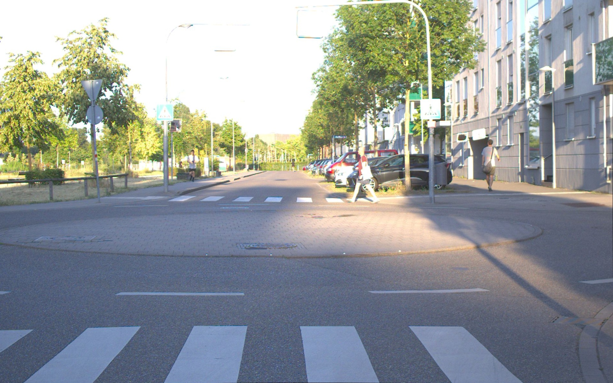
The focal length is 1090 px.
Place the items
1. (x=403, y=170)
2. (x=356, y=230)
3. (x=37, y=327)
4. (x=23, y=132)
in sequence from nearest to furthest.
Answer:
(x=37, y=327)
(x=356, y=230)
(x=403, y=170)
(x=23, y=132)

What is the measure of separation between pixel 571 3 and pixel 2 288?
31.4 metres

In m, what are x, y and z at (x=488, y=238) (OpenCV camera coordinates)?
(3.35, 0.92, 19.91)

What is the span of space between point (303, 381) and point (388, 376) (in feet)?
2.27

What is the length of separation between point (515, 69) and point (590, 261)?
119 feet

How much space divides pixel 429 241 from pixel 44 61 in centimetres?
3745

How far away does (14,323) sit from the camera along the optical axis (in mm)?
10863

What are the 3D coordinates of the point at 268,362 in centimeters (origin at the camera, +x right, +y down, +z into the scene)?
(-29, 136, 860)

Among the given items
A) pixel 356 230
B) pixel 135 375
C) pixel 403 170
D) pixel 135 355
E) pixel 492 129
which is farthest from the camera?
pixel 492 129

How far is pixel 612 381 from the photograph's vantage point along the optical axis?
8051 mm

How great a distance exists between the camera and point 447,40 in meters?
38.1

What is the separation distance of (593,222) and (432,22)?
15233 mm

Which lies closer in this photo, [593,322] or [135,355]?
[135,355]

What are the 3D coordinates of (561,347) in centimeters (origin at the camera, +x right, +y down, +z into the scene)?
(223, 137, 948)

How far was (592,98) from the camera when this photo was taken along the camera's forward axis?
125ft

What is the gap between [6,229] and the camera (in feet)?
75.0

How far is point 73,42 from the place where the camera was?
1670 inches

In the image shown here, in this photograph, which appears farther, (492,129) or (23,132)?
(492,129)

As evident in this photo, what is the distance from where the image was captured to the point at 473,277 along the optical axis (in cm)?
1474

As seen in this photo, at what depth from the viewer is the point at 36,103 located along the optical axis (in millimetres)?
52079

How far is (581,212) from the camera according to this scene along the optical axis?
1109 inches

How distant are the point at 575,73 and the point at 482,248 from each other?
2381cm

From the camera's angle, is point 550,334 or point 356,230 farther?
point 356,230
